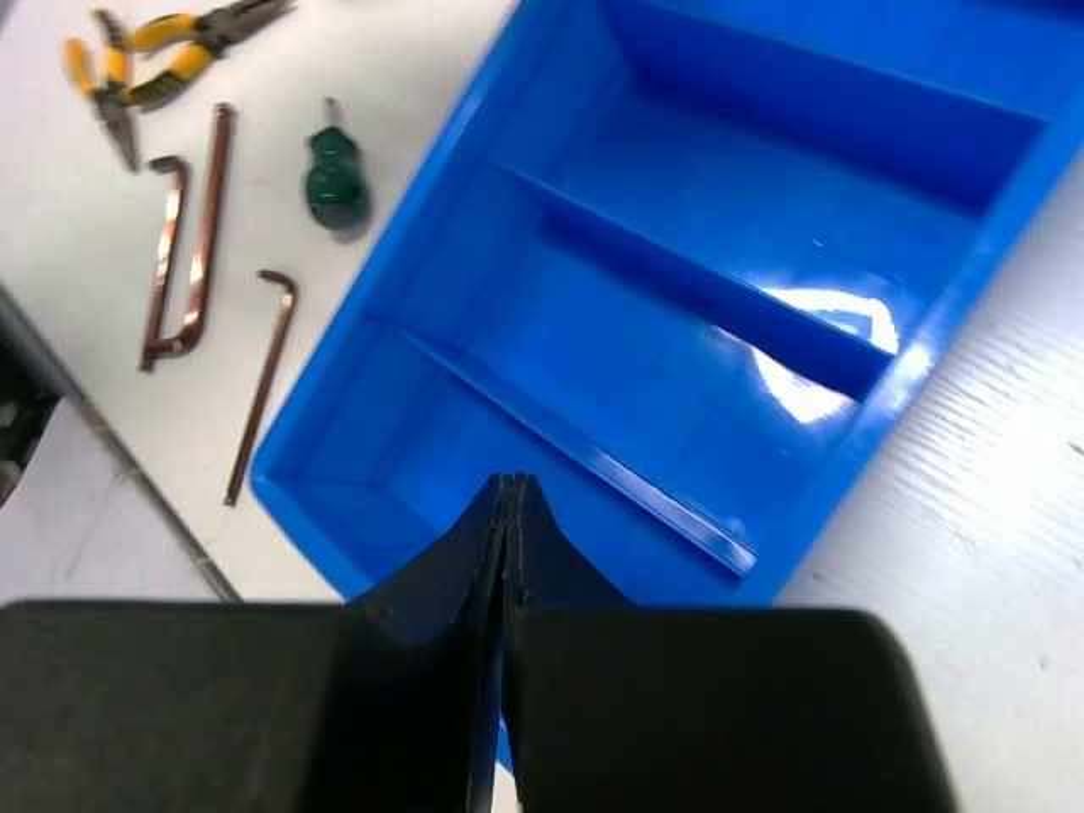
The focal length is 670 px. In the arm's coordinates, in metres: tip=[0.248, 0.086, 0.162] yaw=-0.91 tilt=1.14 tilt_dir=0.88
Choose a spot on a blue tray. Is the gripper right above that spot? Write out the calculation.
Blue tray: pixel (698, 232)
Spot straight below the gripper: (641, 514)
Error right in the picture ~ 0.015 m
Error up in the picture ~ 0.127 m
Picture right, in the arm's axes = (cos(yaw), sin(yaw)) = (cos(-0.91), sin(-0.91)) = (0.614, -0.790)
Picture up, in the arm's axes = (-sin(yaw), cos(yaw)) = (0.790, 0.614)
Move = error right * picture right + error up * picture up = 0.015 * (0.614, -0.790) + 0.127 * (0.790, 0.614) = (0.110, 0.066) m
Goal = tip + move = (0.248, 0.086) + (0.110, 0.066) = (0.358, 0.152) m
Distance to move = sqrt(0.110**2 + 0.066**2) = 0.128 m
Lined up (within 0.02 m)? 0.128 >= 0.02, so no
